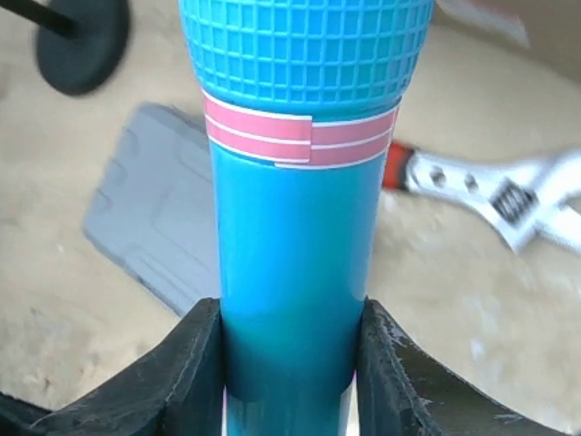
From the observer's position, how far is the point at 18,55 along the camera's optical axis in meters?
0.585

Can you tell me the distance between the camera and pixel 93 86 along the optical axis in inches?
20.55

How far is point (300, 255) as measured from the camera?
0.352 feet

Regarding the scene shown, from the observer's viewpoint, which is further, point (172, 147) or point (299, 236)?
point (172, 147)

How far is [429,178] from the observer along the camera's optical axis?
36.2 centimetres

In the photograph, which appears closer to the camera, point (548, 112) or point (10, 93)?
point (548, 112)

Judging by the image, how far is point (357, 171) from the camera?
101 mm

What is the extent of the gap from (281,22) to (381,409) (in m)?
0.064

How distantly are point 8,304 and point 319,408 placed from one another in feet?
1.657

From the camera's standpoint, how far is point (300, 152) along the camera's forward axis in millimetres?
96

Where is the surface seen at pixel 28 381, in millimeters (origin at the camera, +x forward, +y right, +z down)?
(529, -239, 150)

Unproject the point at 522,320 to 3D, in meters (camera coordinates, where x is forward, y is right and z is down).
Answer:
(0.336, 0.136, 0.060)

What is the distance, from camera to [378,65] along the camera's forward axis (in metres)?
0.090

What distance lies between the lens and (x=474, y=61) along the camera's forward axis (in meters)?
0.367

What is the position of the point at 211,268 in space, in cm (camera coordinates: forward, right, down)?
(38.6, -5.2, 3.3)

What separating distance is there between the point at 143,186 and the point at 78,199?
129mm

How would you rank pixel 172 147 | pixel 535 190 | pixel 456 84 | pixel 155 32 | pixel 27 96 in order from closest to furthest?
1. pixel 535 190
2. pixel 456 84
3. pixel 172 147
4. pixel 155 32
5. pixel 27 96

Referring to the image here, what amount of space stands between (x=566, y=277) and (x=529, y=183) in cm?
5.8

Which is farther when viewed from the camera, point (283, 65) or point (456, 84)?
point (456, 84)

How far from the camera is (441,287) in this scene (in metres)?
0.360

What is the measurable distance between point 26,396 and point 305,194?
1.707 ft

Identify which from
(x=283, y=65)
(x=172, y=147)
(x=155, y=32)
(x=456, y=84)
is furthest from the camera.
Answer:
(x=155, y=32)

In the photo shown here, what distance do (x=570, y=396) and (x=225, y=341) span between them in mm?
267
